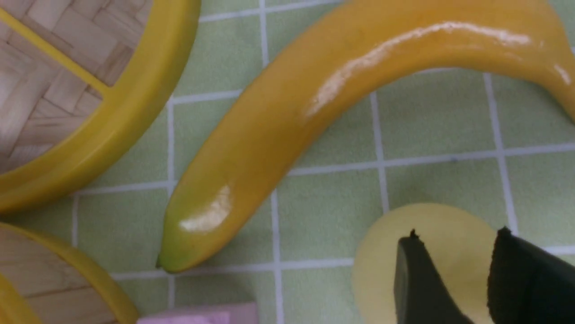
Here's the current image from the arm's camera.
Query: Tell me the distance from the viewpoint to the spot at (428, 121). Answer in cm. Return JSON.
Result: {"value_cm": 17.8}
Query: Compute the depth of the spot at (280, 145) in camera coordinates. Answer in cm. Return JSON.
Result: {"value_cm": 15.8}
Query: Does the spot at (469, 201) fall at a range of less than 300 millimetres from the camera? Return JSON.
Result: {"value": true}
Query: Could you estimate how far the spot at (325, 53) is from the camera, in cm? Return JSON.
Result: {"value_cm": 15.5}
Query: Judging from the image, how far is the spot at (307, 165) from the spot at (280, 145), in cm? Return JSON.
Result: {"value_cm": 2.9}
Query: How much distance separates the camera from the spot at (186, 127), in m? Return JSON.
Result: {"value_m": 0.197}
